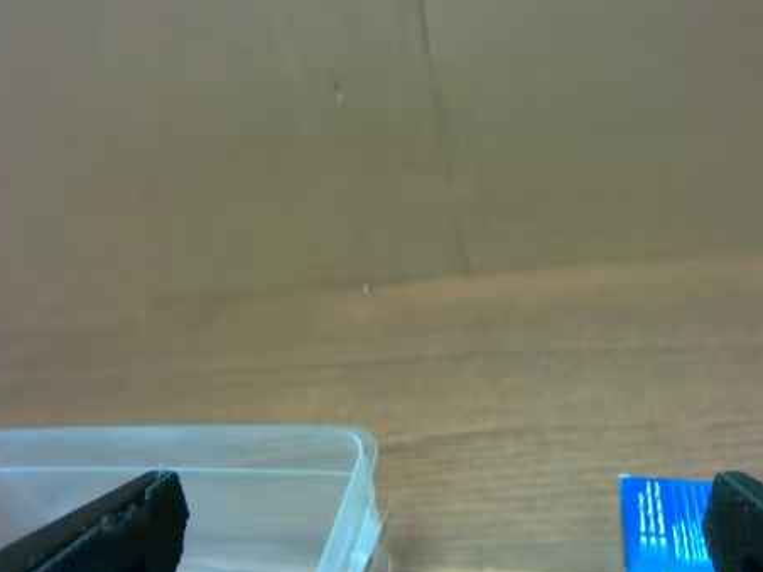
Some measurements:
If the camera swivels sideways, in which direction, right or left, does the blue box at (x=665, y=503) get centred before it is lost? right
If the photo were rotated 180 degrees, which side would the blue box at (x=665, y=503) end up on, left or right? left
